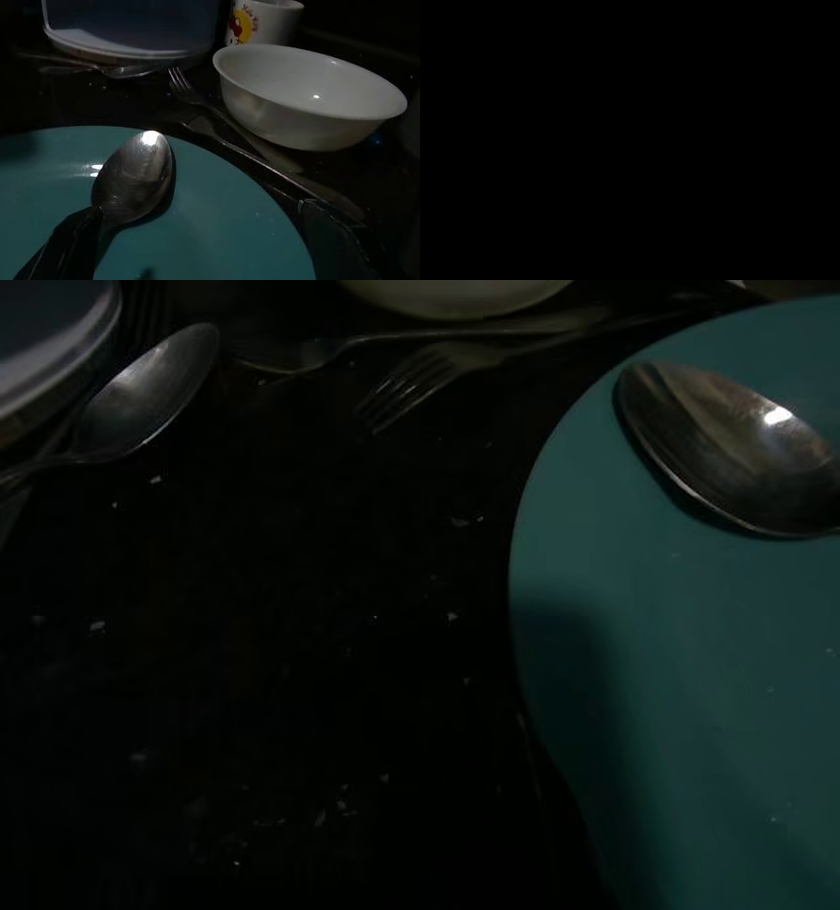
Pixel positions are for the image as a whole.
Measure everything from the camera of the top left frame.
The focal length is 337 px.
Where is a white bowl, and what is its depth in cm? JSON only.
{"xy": [310, 93], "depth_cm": 31.9}
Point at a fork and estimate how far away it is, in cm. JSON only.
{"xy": [188, 92], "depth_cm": 32.2}
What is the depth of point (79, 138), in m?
0.202
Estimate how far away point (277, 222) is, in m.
0.153
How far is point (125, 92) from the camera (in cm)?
32.0
